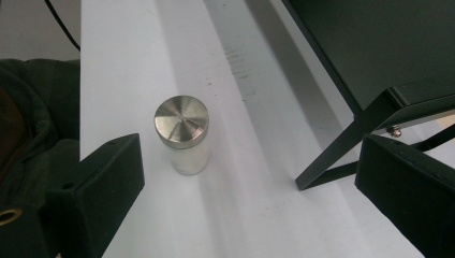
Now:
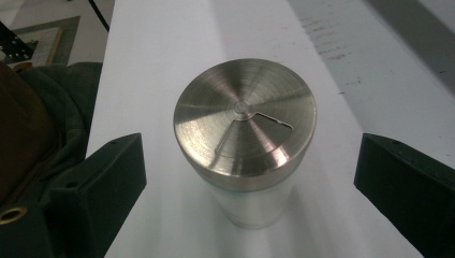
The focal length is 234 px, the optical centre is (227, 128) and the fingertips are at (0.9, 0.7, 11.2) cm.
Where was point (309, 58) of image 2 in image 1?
[227, 76]
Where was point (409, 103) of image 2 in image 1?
[279, 108]
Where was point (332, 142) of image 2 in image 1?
[235, 129]
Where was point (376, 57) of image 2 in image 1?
[265, 78]
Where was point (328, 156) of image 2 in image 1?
[233, 137]
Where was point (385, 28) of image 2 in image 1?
[273, 59]
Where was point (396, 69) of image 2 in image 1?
[275, 87]
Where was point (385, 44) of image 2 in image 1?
[272, 70]
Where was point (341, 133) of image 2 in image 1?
[241, 125]
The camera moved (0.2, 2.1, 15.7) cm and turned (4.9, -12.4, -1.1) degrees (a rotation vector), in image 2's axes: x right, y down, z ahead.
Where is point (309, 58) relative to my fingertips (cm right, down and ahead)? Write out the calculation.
In image 1: (227, 76)
Lens distortion: small
Corrected for the turn = (227, 76) rotated by (-4.9, 12.4, 1.1) degrees = (279, 96)
Parallax in y = 96 - 58 = 38 px
Pixels from centre = 96 - 128 = -32 px
Depth = (focal length * move down - pixels from centre * move ahead) / parallax = (234 * 2.1 - (-32) * 15.7) / 38 = (491.4 - (-502.4)) / 38 = 993.8 / 38 = 26.2 cm
Right of the camera ≈ 9.3 cm
Down from the camera ≈ -7.9 cm
Offset = (right, down, depth) - fingertips = (9.3, -7.9, 26.2) - (0.9, 0.7, 11.2) = (8.4, -8.6, 15.0) cm
If I closed now, would that point be between the fingertips? no
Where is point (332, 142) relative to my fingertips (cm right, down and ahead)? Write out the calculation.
In image 1: (235, 129)
Lens distortion: small
Corrected for the turn = (235, 129) rotated by (-4.9, 12.4, 1.1) degrees = (287, 150)
Parallax in x = 287 - 332 = -45 px
Pixels from centre = 287 - 227 = 60 px
Depth = (focal length * move right - pixels from centre * move ahead) / parallax = (234 * 0.2 - 60 * 15.7) / (-45) = (46.8 - 942) / (-45) = -895.2 / (-45) = 19.9 cm
Right of the camera = (x - centre x) * depth / focal length = (332 - 227) * 19.9 / 234 = 8.9 cm
Down from the camera = (y - centre y) * depth / focal length = (142 - 128) * 19.9 / 234 = 1.2 cm
Offset = (right, down, depth) - fingertips = (8.9, 1.2, 19.9) - (0.9, 0.7, 11.2) = (8.0, 0.5, 8.7) cm
If I closed now, would that point be between the fingertips? no
